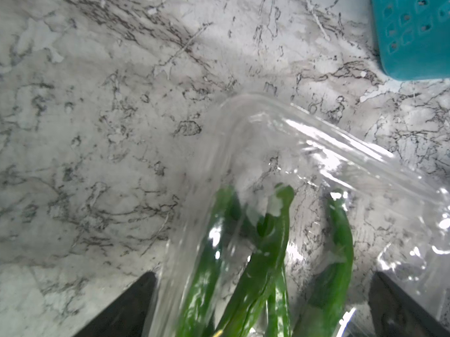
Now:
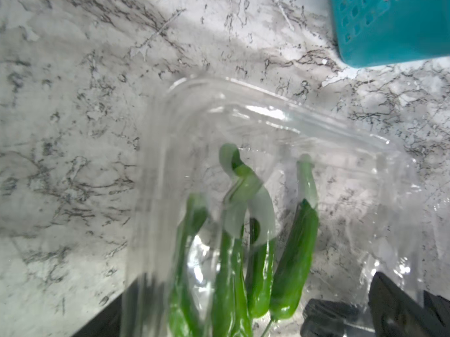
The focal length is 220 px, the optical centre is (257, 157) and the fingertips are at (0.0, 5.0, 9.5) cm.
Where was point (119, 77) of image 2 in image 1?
[141, 98]
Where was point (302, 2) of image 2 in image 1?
[339, 8]
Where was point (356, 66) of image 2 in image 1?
[400, 78]
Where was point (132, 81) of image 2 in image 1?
[155, 101]
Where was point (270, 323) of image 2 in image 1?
out of view
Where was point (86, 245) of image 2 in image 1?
[103, 276]
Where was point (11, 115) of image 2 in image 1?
[34, 140]
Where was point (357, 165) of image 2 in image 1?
[399, 202]
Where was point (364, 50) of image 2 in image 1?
[413, 62]
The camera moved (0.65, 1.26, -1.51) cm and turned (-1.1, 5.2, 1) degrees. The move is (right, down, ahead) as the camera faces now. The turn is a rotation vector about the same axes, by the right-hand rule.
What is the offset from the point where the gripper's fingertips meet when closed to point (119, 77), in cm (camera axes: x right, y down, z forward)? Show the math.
In image 1: (141, 98)
Lens distortion: small, but non-square pixels can throw off triangulation
Depth ≈ 13.1 cm
Right of the camera ≈ -8.3 cm
Down from the camera ≈ -4.5 cm
From the fingertips = (right, down, depth) − fingertips = (-8.3, -4.5, 13.1) − (0.0, 5.0, 9.5) = (-8.3, -9.5, 3.6) cm
Between the fingers? no
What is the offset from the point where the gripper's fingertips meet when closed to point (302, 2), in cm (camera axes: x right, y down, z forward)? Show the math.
In image 1: (339, 8)
Lens distortion: small
Corrected for the turn = (339, 8) rotated by (1.1, -5.2, -1) degrees = (315, 5)
Disparity in x = 315 − 302 = 13 px
Pixels from centre = 315 − 257 = 58 px
Depth = (focal length × move right − pixels from centre × move ahead) ÷ disparity = (220 × 0.65 − 58 × (-1.51)) ÷ 13 = (143 − (-87.58)) ÷ 13 = 230.58 ÷ 13 = 17.7 cm
Right of the camera ≈ 3.7 cm
Down from the camera ≈ -11.7 cm
From the fingertips = (right, down, depth) − fingertips = (3.7, -11.7, 17.7) − (0.0, 5.0, 9.5) = (3.7, -16.7, 8.2) cm
Between the fingers? no
